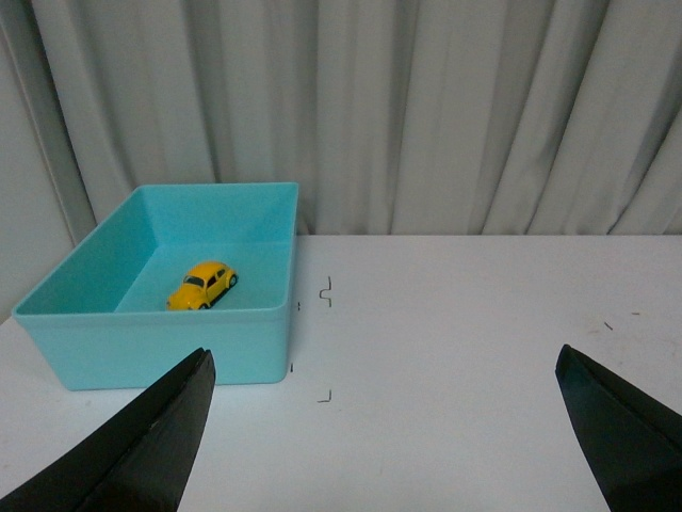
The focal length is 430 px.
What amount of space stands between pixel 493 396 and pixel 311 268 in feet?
1.00

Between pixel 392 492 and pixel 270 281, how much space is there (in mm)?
310

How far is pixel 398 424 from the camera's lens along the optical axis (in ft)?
1.29

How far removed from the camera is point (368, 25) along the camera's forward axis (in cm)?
49.9

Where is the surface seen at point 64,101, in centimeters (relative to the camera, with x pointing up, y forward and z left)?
(20.4, 53.6, 35.2)

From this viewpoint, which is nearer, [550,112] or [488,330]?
[488,330]

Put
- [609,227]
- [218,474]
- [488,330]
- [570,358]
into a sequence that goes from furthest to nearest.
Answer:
[609,227], [488,330], [218,474], [570,358]

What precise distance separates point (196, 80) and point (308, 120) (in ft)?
0.49

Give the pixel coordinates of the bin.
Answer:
(181, 341)

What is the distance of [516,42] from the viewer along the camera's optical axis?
1.724 ft

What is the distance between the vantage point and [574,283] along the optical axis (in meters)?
0.60

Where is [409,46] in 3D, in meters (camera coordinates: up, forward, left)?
(0.267, 0.523, -0.085)

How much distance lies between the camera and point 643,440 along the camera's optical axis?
0.07m

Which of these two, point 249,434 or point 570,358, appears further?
point 249,434

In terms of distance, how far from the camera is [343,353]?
465 millimetres

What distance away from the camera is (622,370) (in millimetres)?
453

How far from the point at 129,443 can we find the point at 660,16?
26.85 inches

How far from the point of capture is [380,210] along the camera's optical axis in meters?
0.64
